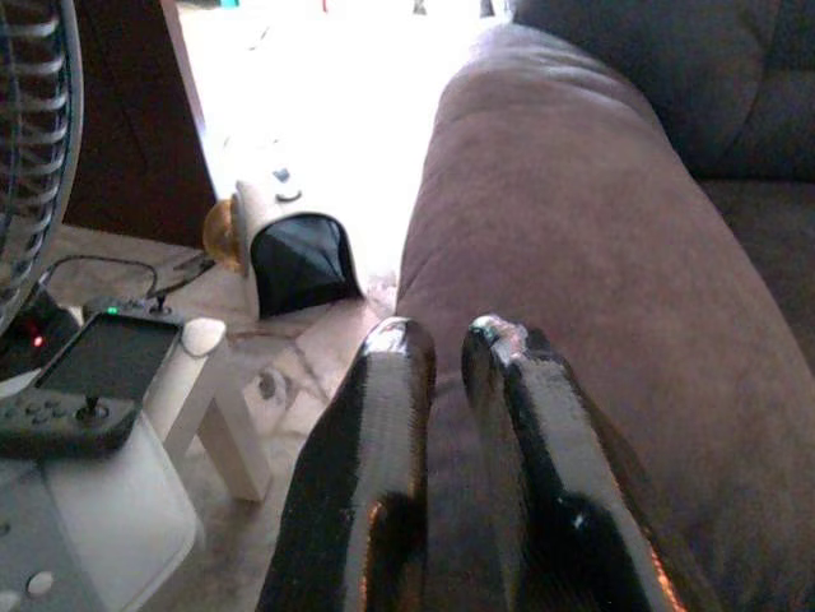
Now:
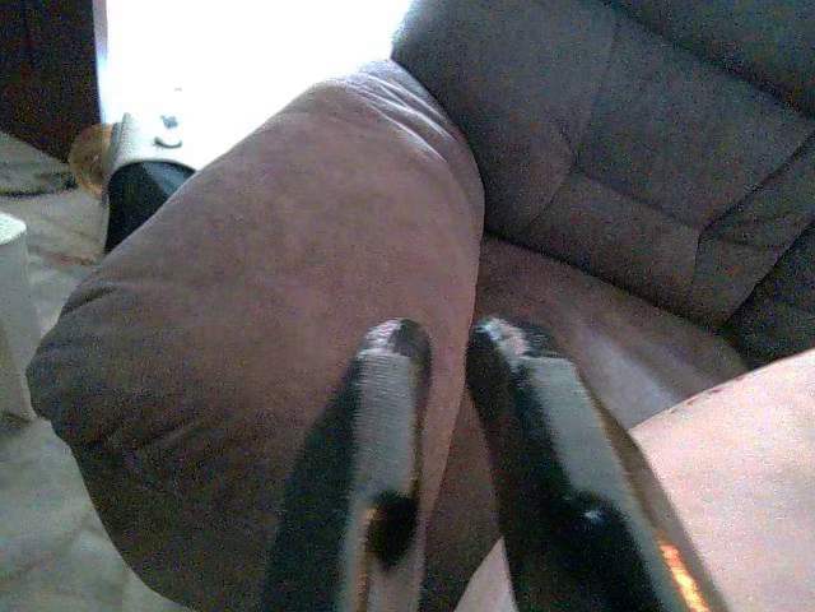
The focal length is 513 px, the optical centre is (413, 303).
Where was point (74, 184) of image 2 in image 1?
[211, 264]
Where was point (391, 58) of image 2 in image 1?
[513, 21]
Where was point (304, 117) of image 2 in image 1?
[487, 117]
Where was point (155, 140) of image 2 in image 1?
[277, 198]
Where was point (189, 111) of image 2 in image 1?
[295, 158]
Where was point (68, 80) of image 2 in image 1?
[180, 169]
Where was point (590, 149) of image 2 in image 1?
[789, 35]
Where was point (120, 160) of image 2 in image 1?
[253, 228]
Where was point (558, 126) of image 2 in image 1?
[743, 23]
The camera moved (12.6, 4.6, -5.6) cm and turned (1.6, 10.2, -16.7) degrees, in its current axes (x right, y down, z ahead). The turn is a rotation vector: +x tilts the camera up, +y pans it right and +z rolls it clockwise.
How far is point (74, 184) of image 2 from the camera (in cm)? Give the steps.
Same point in image 1: (211, 264)
Lens distortion: small
Without the rotation = (211, 264) rotated by (-1.6, -10.2, 16.7) degrees = (119, 200)
Parallax in x = 119 - 74 = 45 px
Pixels from centre = 119 - 413 = -294 px
Depth = (focal length × move right - pixels from centre × move ahead) / parallax = (513 × 12.6 - (-294) × (-5.6)) / 45 = (6463.8 - 1646.4) / 45 = 4817.4 / 45 = 107.1 cm
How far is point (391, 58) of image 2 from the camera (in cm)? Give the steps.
Same point in image 1: (513, 21)
Lens distortion: small
Without the rotation = (513, 21) rotated by (-1.6, -10.2, 16.7) degrees = (492, 73)
Parallax in x = 492 - 391 = 101 px
Pixels from centre = 492 - 413 = 79 px
Depth = (focal length × move right - pixels from centre × move ahead) / parallax = (513 × 12.6 - 79 × (-5.6)) / 101 = (6463.8 - (-442.4)) / 101 = 6906.2 / 101 = 68.4 cm
